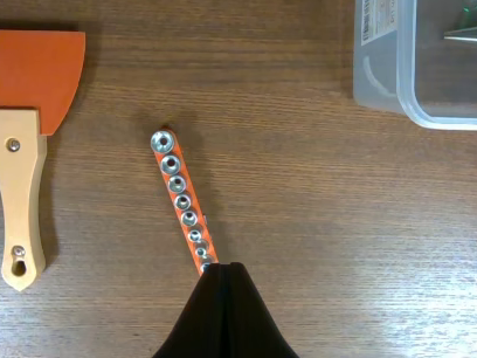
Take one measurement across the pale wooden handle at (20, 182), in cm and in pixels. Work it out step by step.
True size ≈ 12.3 cm
Opposite edges: (14, 110), (30, 284)
Apparent size = √((30 − 14)² + (284 − 110)²) = 175 px
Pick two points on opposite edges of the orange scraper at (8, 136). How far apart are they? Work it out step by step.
True size ≈ 17.4 cm
Opposite edges: (5, 279), (11, 30)
Apparent size = √((11 − 5)² + (279 − 30)²) = 249 px
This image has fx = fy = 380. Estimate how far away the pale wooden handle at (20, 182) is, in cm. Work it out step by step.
Distance = focal length × true size / apparent size = 380 × 12.3 / 175 = 26.7 cm
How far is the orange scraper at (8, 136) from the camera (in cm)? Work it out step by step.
Distance = focal length × true size / apparent size = 380 × 17.4 / 249 = 26.6 cm
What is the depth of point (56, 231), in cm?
28.2
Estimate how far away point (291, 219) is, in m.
0.288
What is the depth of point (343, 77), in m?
0.279
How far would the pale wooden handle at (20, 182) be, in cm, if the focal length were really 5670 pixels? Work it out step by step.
Distance = focal length × true size / apparent size = 5670 × 12.3 / 175 = 398.5 cm
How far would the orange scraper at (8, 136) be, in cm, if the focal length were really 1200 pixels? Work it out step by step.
Distance = focal length × true size / apparent size = 1200 × 17.4 / 249 = 83.9 cm
